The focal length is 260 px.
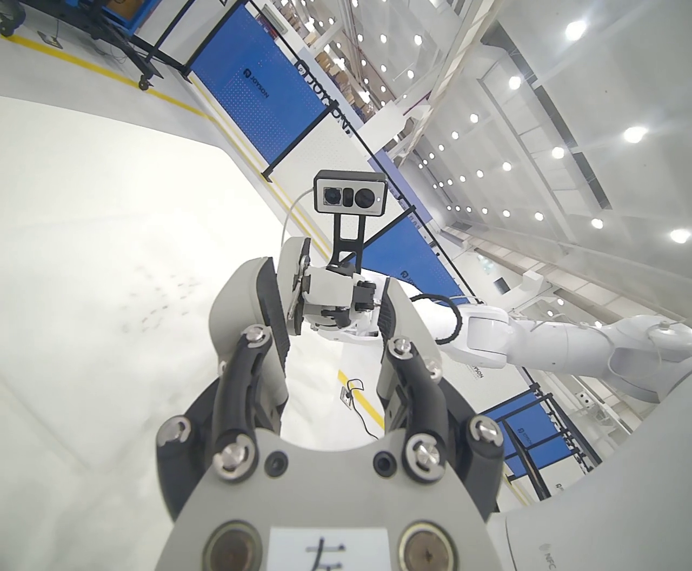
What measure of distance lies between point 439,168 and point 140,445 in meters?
7.250

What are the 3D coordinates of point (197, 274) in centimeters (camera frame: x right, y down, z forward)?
(-19.6, -1.6, 35.7)

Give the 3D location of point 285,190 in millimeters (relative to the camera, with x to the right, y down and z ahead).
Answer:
(-613, -1151, 3082)

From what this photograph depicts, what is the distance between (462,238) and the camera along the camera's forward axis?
643.6 centimetres

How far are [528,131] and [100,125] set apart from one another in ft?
18.366

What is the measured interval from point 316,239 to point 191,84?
224.5 cm

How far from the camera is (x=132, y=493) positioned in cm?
17.8

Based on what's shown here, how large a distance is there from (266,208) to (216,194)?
197 mm

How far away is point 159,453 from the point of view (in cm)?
6.2

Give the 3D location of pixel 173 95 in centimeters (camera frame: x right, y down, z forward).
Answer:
(-151.1, -175.2, 225.6)

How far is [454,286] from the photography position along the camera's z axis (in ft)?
10.329

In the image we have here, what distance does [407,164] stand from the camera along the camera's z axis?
626.1cm

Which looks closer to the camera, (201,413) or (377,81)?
(201,413)

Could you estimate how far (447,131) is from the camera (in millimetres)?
5695

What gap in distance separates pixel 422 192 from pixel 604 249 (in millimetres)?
3803

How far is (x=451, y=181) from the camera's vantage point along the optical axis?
20.730 ft

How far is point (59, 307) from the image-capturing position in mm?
200

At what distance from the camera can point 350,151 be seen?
9.282 ft

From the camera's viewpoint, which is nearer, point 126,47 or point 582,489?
point 582,489

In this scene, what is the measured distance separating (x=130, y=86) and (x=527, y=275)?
22.524 feet

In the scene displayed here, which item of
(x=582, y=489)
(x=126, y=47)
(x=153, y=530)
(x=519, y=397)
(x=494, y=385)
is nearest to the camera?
(x=153, y=530)

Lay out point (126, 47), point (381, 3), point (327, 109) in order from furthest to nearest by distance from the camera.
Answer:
point (381, 3) > point (327, 109) > point (126, 47)

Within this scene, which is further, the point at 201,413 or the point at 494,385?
the point at 494,385
